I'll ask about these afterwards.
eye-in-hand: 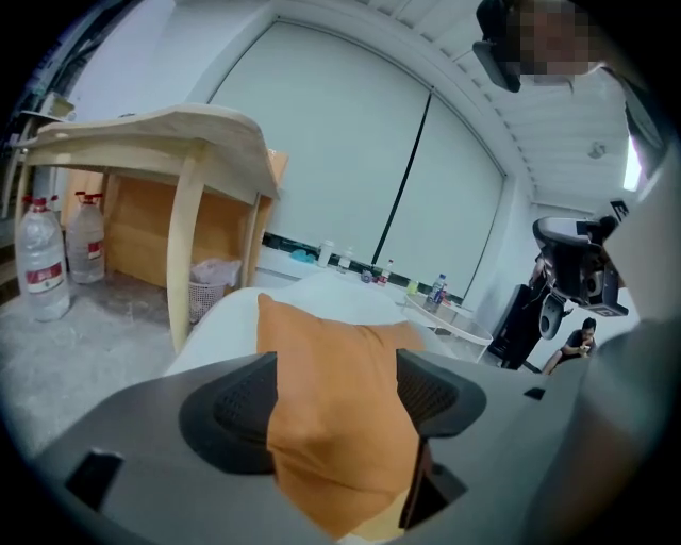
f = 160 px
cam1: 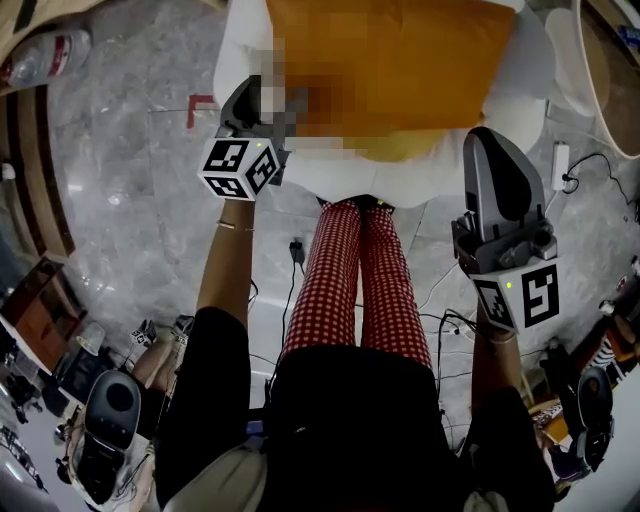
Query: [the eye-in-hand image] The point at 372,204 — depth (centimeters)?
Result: 126 cm.
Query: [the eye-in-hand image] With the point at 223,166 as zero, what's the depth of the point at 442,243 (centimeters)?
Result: 130 cm.
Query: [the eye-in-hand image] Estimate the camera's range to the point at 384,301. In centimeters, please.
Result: 58 cm.
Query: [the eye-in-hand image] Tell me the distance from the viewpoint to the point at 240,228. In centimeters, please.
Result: 81 cm.
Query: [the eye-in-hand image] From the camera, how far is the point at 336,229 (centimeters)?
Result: 125 cm.
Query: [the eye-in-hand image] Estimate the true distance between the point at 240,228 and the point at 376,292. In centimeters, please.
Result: 80 cm.
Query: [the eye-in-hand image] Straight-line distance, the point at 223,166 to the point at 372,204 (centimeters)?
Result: 117 cm.
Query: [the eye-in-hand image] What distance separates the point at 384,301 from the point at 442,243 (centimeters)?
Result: 147 cm.
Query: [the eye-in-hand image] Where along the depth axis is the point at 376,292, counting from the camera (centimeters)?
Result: 58 cm.
